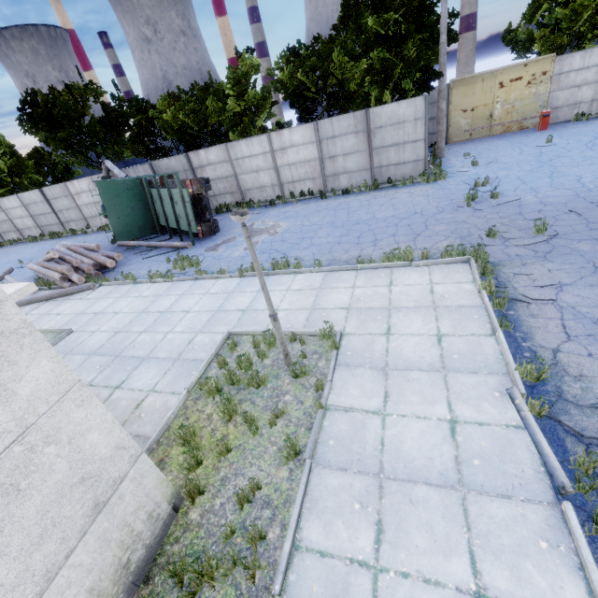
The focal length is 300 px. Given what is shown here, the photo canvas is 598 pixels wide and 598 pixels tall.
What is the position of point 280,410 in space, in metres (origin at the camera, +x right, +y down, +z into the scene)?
(-0.32, 1.94, 5.20)

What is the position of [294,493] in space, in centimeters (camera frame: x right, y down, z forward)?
(-6, 274, 421)

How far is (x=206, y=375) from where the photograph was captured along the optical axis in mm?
6684

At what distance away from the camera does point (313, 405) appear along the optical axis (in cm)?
539

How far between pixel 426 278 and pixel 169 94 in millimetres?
21218

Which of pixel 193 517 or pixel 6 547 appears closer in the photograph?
pixel 6 547

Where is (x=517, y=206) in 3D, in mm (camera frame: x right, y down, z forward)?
(7622, -3215, 10445)

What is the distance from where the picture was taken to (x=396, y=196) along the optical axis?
1434cm

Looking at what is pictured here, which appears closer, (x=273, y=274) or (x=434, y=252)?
(x=434, y=252)

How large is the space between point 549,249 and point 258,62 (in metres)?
17.7

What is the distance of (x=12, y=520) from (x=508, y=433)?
5.69 metres

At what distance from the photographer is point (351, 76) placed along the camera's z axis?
56.5 feet

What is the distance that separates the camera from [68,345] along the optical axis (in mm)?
9203

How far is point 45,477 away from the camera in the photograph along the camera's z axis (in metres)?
2.79

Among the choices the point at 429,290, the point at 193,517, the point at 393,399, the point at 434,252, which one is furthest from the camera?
the point at 434,252

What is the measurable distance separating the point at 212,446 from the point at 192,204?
39.4ft

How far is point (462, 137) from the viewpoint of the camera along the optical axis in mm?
21609

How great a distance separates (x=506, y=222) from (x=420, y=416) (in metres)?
8.06

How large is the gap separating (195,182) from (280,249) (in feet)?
18.9

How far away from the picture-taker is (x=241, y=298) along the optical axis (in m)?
9.28

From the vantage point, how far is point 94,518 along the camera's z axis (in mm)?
3209

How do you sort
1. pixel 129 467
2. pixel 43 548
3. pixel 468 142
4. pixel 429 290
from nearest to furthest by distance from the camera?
pixel 43 548
pixel 129 467
pixel 429 290
pixel 468 142

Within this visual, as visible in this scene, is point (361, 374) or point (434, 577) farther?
point (361, 374)
